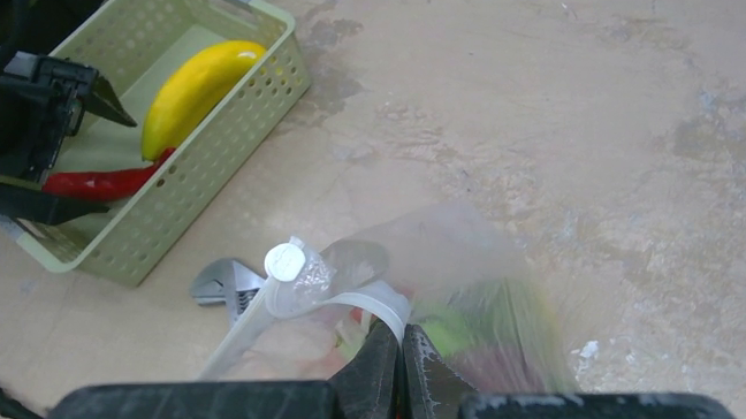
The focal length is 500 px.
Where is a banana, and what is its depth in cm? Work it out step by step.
Pixel: (211, 71)
Edge pixels: (142, 146), (240, 41)
Span in pixels = √((240 - 142)² + (146 - 41)²) = 144 px
Actual span ≈ 13.6 cm
Depth = focal length · actual span / span in pixels = 500 · 13.6 / 144 = 47.2 cm
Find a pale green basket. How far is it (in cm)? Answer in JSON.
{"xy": [177, 10], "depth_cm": 56.2}
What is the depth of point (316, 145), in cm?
49.6
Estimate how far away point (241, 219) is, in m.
0.473
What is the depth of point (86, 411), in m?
0.032
